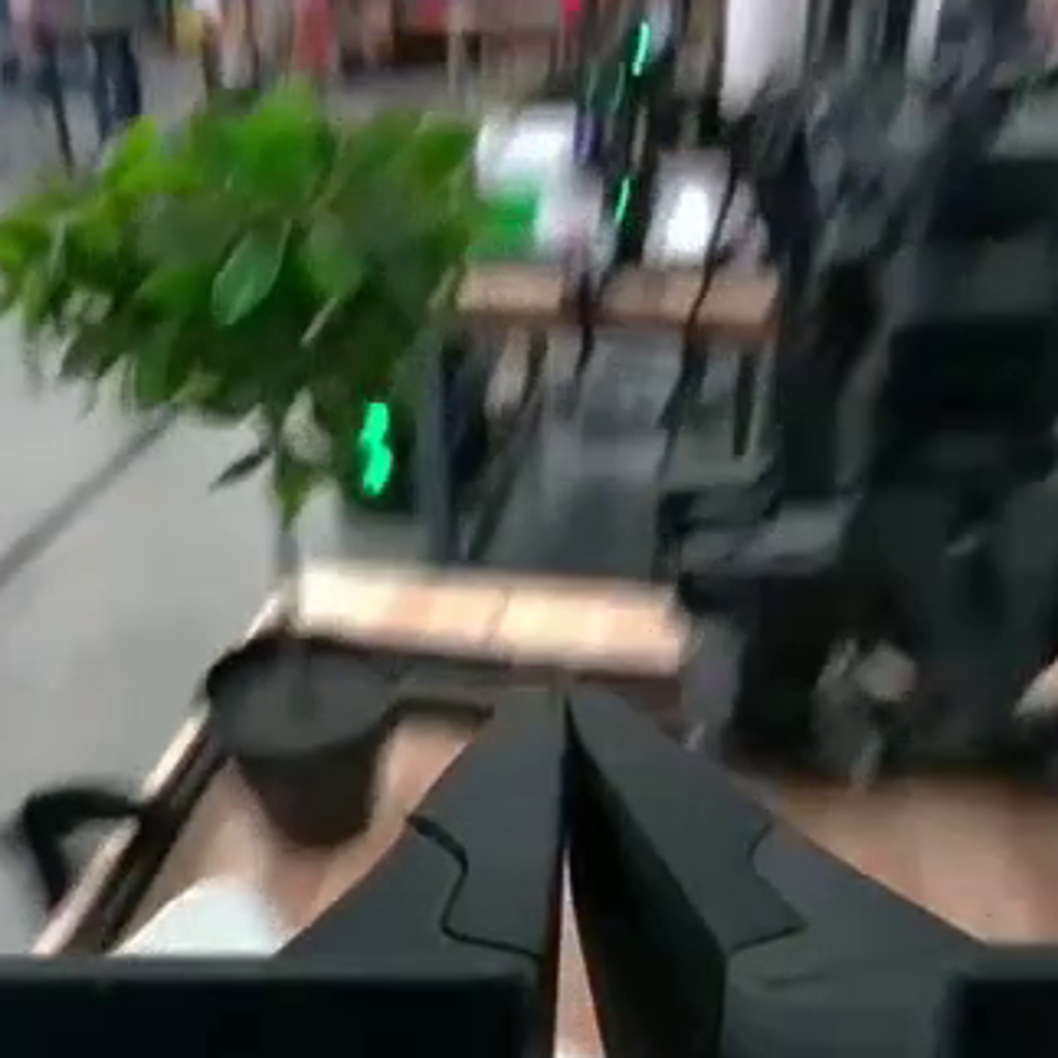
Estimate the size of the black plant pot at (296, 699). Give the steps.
Real size ≈ 11.6 cm
Edges: (272, 824), (312, 642)
Size in the image = √((312 - 272)² + (824 - 642)²) = 186 px
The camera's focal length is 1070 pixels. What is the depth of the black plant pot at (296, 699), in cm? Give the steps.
Distance = focal length · real size / size in the image = 1070 · 11.6 / 186 = 66.7 cm
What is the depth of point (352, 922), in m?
0.060
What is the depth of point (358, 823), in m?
0.653
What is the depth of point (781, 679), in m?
0.691
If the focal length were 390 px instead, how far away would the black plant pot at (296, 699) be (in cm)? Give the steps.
Distance = focal length · real size / size in the image = 390 · 11.6 / 186 = 24.3 cm
